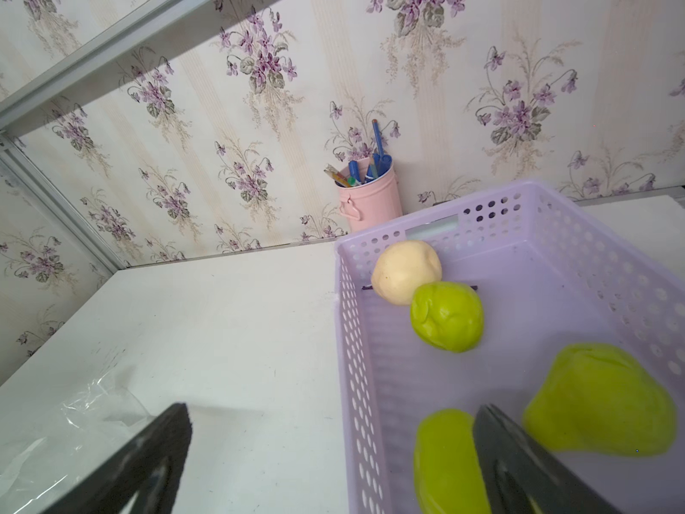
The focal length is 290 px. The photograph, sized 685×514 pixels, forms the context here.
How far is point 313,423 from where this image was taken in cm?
30.7

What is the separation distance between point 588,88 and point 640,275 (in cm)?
28.8

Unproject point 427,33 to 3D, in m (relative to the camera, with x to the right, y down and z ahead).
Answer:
(0.115, -0.286, 0.402)

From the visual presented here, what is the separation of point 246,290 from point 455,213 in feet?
1.210

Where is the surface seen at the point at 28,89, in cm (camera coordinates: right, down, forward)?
(-59.6, -29.5, 50.6)

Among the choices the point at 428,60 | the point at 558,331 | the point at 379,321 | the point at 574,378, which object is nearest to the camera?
the point at 574,378

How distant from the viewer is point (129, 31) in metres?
0.424

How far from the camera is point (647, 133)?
42.1cm

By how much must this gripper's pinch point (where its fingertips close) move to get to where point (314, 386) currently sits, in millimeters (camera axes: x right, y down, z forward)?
(-29, 92, 243)

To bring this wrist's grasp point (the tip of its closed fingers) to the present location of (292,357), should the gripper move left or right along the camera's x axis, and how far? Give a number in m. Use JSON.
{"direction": "left", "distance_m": 0.062}

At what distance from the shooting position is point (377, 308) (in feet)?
1.289

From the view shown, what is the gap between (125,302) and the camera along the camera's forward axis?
0.627m

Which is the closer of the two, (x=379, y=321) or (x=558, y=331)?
(x=558, y=331)

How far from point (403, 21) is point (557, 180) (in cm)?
33.0

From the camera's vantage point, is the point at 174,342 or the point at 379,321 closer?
the point at 379,321

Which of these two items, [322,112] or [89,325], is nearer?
[322,112]

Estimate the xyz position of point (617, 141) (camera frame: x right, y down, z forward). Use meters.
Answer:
(0.390, -0.154, 0.435)

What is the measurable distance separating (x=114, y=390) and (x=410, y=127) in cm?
60.9

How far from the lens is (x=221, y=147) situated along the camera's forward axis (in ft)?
1.812

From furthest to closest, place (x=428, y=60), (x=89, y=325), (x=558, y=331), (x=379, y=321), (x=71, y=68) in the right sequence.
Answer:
(x=89, y=325)
(x=71, y=68)
(x=428, y=60)
(x=379, y=321)
(x=558, y=331)

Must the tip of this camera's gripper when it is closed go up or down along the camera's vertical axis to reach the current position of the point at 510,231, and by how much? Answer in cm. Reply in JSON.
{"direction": "up", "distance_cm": 8.2}

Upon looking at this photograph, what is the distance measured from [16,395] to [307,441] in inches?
23.76

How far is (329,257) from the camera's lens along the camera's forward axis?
51.9cm

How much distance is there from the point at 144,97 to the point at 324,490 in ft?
2.116

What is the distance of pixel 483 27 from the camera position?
0.387 metres

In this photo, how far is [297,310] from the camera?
0.443m

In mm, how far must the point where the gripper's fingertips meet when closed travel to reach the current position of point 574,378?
204
